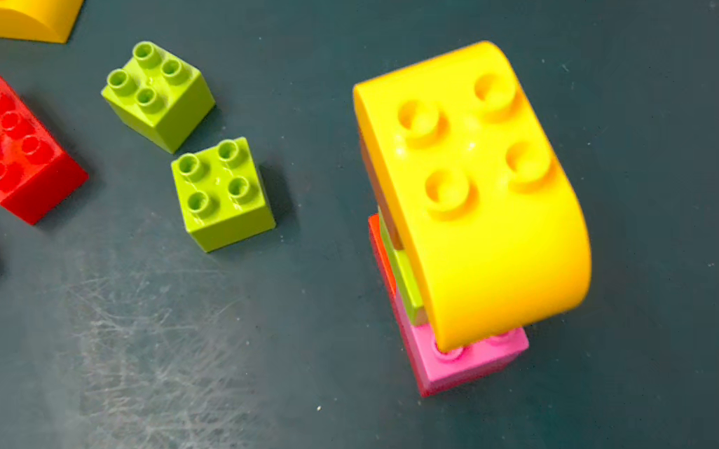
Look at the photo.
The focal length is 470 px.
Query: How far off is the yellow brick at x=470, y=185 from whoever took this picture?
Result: 0.098 m.
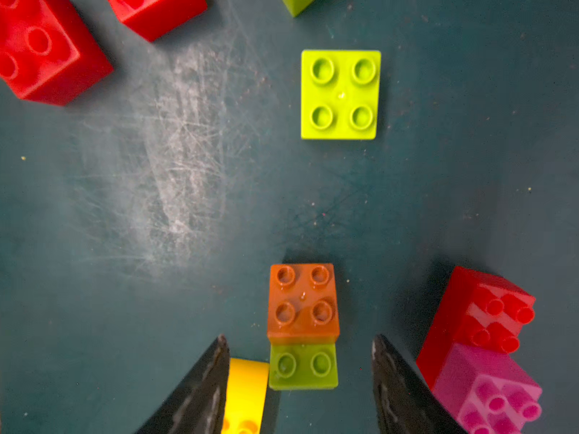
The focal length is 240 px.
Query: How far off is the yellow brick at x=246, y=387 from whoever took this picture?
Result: 0.146 m.
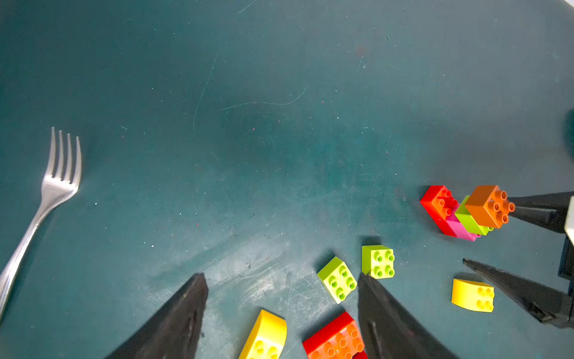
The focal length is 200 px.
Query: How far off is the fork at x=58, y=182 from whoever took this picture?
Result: 0.180 m.
